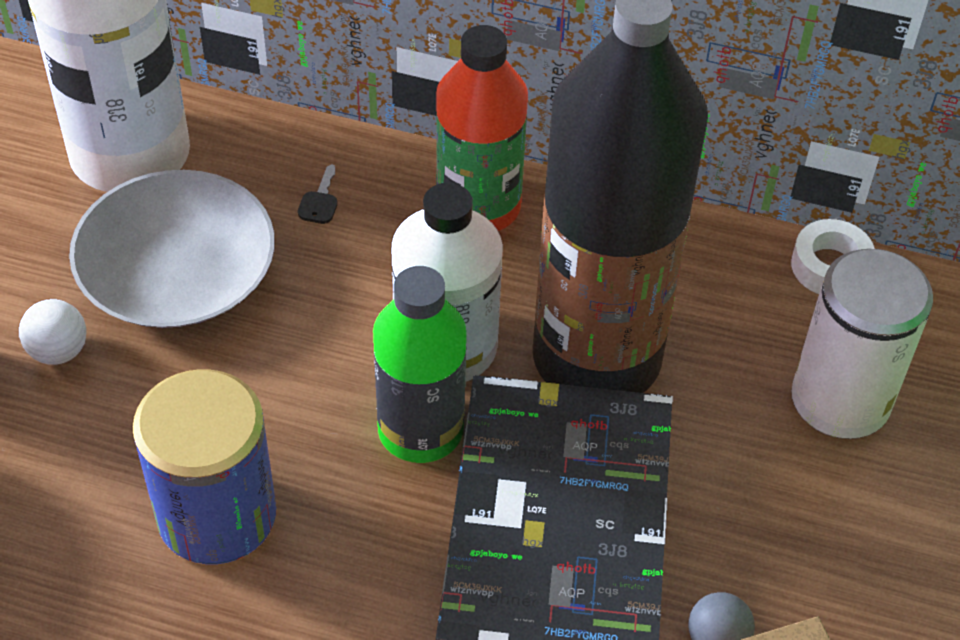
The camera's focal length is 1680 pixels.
Find the depth of the bottle at pixel (483, 126). I need it in m. Number only.
1.102
What's the as-the-crow-flies distance from the ball at pixel (52, 332) to the spot at (222, 195)? I need it in m. Number only.
0.166
If I'm looking through this camera, how far away is the ball at pixel (52, 332)? I need it in m. Number only.
1.082
Give me the range from the camera to the key at pixel (319, 201). I need it in m. Number only.
1.200
what's the gap in depth from the spot at (821, 464) to the spot at (243, 81)
I need it in m. Number only.
0.483
